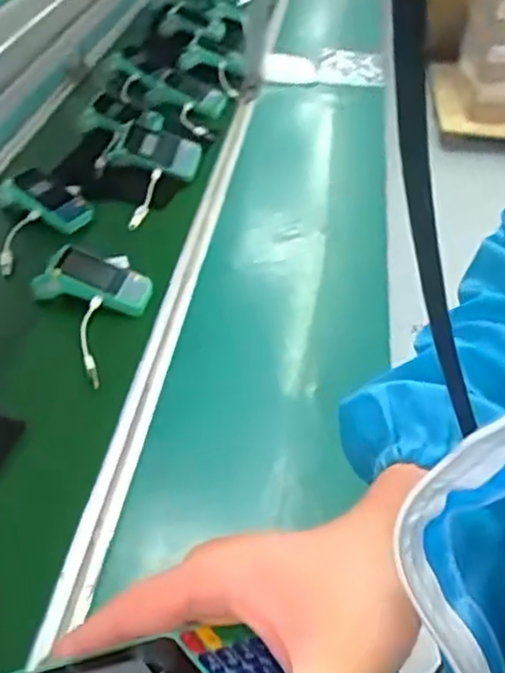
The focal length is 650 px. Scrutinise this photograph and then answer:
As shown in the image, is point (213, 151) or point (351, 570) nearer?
point (351, 570)

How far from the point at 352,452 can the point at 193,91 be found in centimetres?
141.5

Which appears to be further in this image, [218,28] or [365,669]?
[218,28]

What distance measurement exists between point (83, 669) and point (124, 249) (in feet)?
3.163

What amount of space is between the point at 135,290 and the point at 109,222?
23.3 cm

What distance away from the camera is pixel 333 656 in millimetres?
236

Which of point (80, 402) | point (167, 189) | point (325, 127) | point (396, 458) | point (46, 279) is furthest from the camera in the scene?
point (325, 127)

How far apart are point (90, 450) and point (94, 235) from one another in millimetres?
447

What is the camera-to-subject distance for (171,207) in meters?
1.237

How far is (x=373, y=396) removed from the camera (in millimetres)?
333

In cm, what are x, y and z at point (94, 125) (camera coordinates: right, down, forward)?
(-32.9, -43.2, 138.6)

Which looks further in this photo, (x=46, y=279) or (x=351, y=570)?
(x=46, y=279)

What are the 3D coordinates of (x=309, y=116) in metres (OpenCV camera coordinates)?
(0.129, -0.506, 1.599)

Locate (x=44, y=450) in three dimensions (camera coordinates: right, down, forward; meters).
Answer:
(-0.266, 0.145, 0.809)

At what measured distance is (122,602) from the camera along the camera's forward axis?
0.829ft

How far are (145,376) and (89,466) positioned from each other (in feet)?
0.469

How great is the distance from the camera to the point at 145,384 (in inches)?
34.42

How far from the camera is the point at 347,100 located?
1699 mm

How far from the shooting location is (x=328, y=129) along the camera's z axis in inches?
65.24

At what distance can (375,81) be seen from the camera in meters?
1.779

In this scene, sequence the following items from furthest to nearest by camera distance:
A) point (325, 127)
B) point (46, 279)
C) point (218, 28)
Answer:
point (218, 28) > point (325, 127) > point (46, 279)

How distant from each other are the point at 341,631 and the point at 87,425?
2.152 feet

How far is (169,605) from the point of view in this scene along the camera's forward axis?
25.1 centimetres
